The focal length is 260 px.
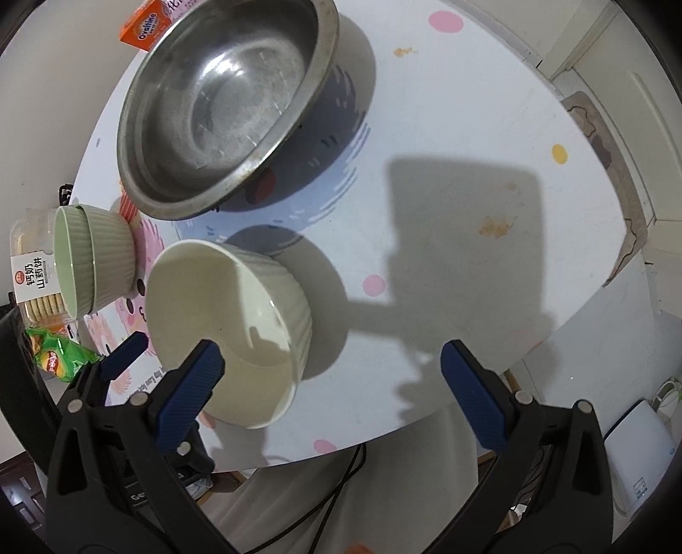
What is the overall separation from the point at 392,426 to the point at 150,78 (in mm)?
335

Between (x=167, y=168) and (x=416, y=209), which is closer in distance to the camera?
(x=416, y=209)

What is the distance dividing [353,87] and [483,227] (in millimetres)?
116

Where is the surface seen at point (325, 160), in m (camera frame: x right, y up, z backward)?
(-0.002, 0.065, -0.150)

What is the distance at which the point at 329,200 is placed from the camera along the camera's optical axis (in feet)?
0.502

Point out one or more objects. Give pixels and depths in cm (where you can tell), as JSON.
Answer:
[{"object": "green chip bag", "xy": [56, 358]}, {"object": "large steel basin", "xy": [225, 102], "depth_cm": 16.3}, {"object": "orange Ovaltine box", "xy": [144, 25]}, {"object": "cream ribbed bowl", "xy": [230, 328], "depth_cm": 18.9}, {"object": "table", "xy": [469, 212], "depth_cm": 12.9}, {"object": "biscuit tub", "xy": [33, 277]}]

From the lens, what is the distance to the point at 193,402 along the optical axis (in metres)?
0.077

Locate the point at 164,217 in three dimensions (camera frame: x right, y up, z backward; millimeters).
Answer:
(-94, 29, -127)

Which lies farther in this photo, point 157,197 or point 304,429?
point 304,429

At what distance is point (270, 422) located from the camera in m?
0.117

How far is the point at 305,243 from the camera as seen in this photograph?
0.162m

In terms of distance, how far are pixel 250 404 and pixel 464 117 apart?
0.712 feet

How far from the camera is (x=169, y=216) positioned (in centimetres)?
12.6

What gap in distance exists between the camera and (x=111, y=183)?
0.233 m

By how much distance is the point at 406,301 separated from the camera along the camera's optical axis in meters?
0.148

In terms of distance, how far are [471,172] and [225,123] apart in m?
0.172

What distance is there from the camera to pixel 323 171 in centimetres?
15.2

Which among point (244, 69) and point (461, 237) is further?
point (244, 69)
